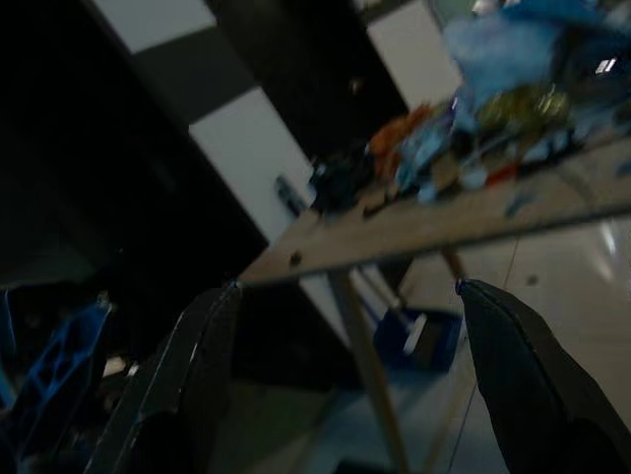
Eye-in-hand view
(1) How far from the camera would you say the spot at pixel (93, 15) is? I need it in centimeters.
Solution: about 105.5 cm
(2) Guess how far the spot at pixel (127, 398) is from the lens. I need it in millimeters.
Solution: about 71 mm
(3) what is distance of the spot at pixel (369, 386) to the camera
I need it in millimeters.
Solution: about 882 mm
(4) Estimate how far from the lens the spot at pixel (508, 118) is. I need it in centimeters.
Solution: about 55.2 cm
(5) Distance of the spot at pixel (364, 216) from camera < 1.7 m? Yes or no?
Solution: yes
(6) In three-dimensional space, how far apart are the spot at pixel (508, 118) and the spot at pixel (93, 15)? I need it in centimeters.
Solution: about 104.9 cm
